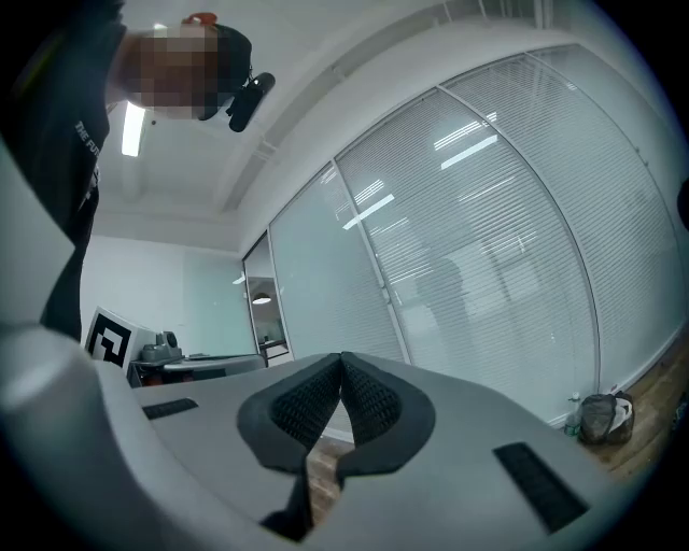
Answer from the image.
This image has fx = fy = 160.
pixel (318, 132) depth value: 152 cm
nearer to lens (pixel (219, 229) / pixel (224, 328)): pixel (224, 328)
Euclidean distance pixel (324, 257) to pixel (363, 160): 86 cm
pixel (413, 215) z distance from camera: 93 cm
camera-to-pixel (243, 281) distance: 234 cm
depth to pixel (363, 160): 117 cm
